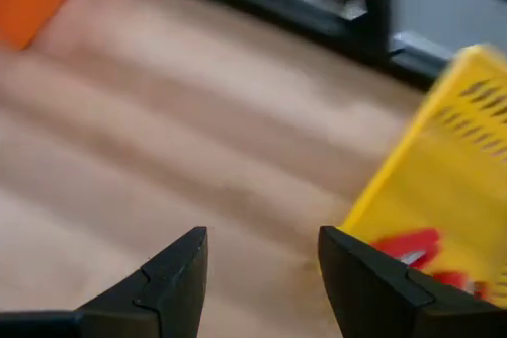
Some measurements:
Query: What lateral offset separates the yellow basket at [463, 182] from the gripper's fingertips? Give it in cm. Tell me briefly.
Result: 13.7 cm right or so.
